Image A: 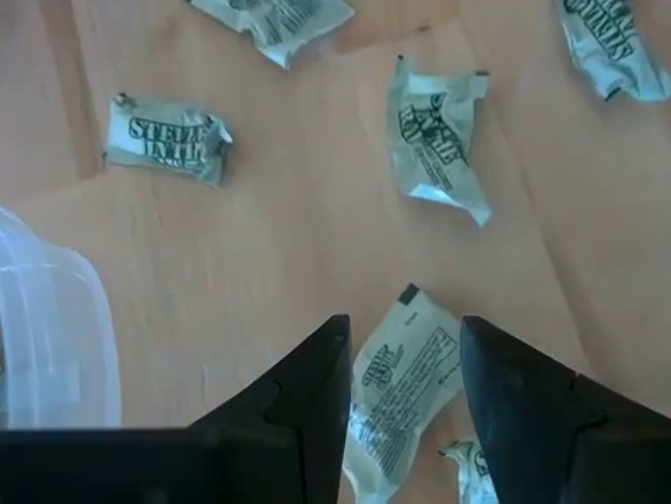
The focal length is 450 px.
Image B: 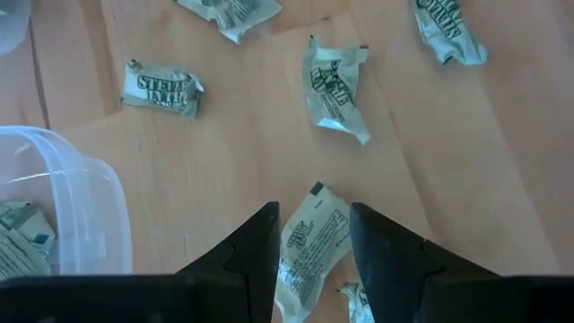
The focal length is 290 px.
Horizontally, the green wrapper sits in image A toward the right.
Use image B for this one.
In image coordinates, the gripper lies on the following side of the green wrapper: left.
